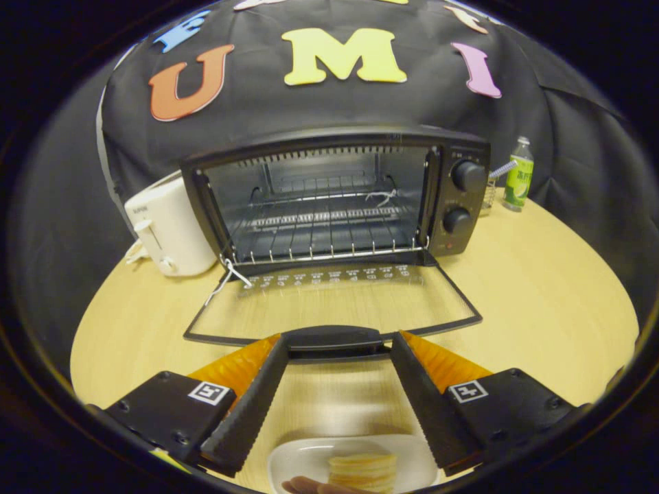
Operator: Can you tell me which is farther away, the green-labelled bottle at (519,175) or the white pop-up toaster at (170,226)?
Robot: The green-labelled bottle.
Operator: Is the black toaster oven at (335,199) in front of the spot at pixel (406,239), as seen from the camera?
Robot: No.
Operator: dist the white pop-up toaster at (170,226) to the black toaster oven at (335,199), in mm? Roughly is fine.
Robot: ~264 mm.
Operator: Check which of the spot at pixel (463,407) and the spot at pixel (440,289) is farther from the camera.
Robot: The spot at pixel (440,289).
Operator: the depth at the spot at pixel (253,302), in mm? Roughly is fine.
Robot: ~261 mm.
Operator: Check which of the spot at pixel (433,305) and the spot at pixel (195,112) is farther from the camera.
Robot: The spot at pixel (195,112).
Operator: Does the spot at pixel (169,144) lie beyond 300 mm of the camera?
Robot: Yes.
